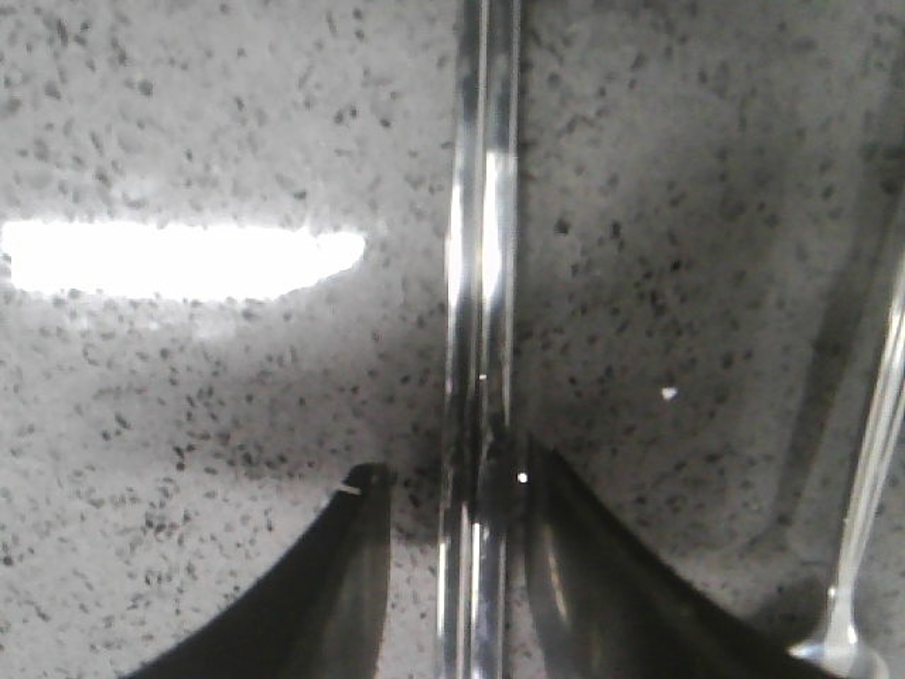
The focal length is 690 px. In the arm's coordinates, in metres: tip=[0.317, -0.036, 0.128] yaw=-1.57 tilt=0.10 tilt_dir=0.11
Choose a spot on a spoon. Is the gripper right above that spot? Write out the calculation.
Spoon: pixel (835, 647)
Going straight down, the gripper lands at: (465, 474)
Gap right in the picture ≈ 0.073 m
Gap up in the picture ≈ -0.040 m
Picture right, in the arm's axes = (cos(yaw), sin(yaw)) = (cos(-1.57), sin(-1.57)) = (0.001, -1.000)
Picture up, in the arm's axes = (-sin(yaw), cos(yaw)) = (1.000, 0.001)
Move = gap right * picture right + gap up * picture up = 0.073 * (0.001, -1.000) + (-0.040) * (1.000, 0.001) = (-0.040, -0.073) m
New position = tip + move = (0.317, -0.036) + (-0.040, -0.073) = (0.277, -0.109) m
Length of the move = sqrt((-0.040)^2 + (-0.073)^2) = 0.083 m
Lined up (within 0.02 m)? 0.083 >= 0.02, so no
